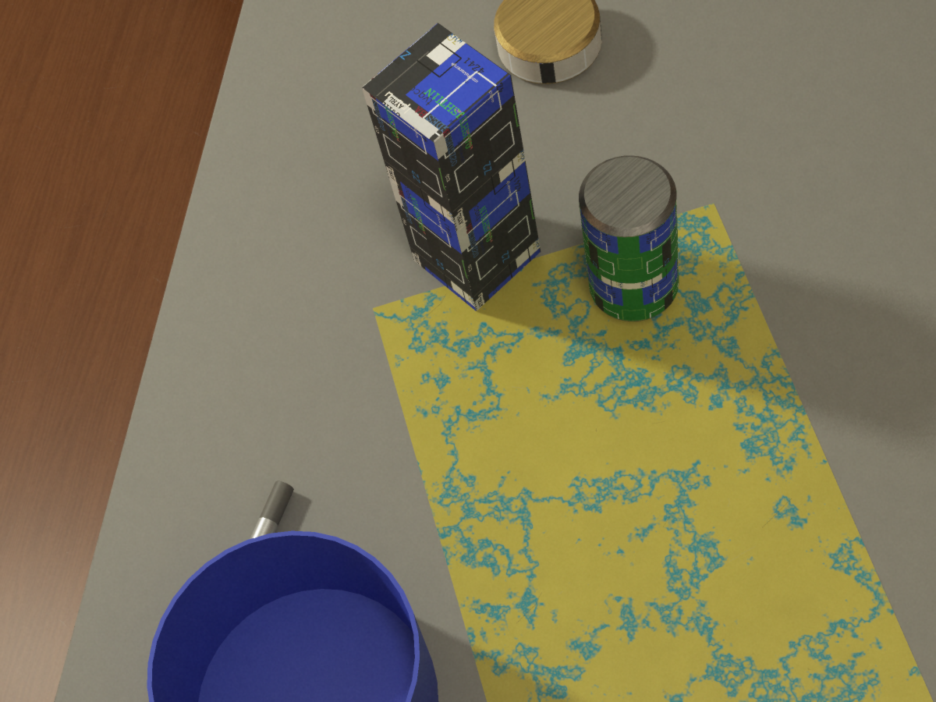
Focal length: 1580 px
the battery @ <273, 509> ↔ the box @ <455, 164> distance (mm) = 277
more remote of the box @ <455, 164> and the can @ <547, 38> = can
sensor-to-battery @ <273, 509> distance (mm) = 1103
the spot at <352, 65> z-depth (mm) = 1305
the spot at <572, 167> depth (mm) = 1227
the spot at <639, 512> distance from lens (mm) = 1081
spatial distance the spot at <497, 480> to the can @ <547, 38> (mm) = 368
